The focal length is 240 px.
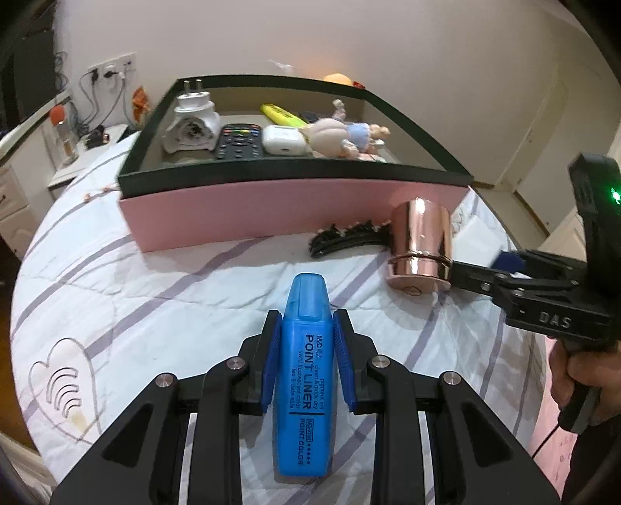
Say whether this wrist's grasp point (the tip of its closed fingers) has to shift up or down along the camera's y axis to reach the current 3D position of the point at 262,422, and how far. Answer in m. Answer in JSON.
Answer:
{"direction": "down", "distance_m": 0.043}

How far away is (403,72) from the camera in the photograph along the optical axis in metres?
0.962

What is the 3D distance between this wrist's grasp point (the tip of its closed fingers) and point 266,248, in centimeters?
5.2

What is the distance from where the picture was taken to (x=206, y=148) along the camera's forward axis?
0.673 ft

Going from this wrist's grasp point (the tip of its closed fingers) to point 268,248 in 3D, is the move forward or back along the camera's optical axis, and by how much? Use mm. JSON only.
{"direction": "forward", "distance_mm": 24}

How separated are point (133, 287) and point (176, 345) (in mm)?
46

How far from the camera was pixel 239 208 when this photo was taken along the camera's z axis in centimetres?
13.4

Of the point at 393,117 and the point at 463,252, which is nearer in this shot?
the point at 463,252

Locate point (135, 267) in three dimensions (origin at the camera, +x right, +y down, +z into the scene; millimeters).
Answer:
(-106, 8, 123)

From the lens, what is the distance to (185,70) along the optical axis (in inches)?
27.24

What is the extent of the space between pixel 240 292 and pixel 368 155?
0.554 ft

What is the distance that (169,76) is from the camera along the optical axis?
681 mm

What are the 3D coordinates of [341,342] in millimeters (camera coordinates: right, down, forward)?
(15, 34, 89)

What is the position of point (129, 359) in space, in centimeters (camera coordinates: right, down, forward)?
(-9.1, 5.4, 9.1)

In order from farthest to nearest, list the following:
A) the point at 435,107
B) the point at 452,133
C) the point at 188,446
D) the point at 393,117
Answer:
the point at 452,133 > the point at 435,107 > the point at 393,117 > the point at 188,446

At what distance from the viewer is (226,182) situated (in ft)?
0.386

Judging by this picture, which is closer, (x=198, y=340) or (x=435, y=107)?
(x=198, y=340)

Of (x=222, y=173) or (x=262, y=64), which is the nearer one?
(x=222, y=173)

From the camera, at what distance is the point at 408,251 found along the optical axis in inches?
5.23

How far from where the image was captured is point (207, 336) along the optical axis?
112mm

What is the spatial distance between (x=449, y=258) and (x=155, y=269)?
0.184m

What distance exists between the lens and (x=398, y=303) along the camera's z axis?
0.488ft

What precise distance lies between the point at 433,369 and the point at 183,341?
0.480ft

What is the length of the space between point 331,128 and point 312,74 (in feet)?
3.345

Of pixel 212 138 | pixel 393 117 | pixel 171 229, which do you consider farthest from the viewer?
pixel 393 117

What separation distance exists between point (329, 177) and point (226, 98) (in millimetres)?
232

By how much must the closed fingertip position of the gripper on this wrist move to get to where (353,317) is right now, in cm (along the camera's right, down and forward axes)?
(2.9, 0.2, 0.7)
